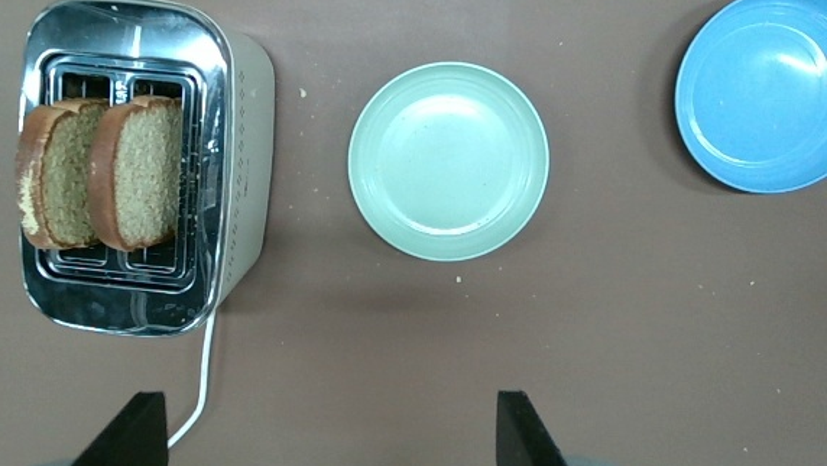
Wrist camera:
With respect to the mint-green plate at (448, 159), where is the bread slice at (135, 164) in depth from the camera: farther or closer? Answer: closer
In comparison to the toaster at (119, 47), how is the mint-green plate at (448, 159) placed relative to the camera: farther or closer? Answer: farther
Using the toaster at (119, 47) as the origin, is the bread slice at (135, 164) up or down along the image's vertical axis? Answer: down
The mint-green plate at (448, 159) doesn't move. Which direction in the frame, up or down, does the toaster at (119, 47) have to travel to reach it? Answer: down
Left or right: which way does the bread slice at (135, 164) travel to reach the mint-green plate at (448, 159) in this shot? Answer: right
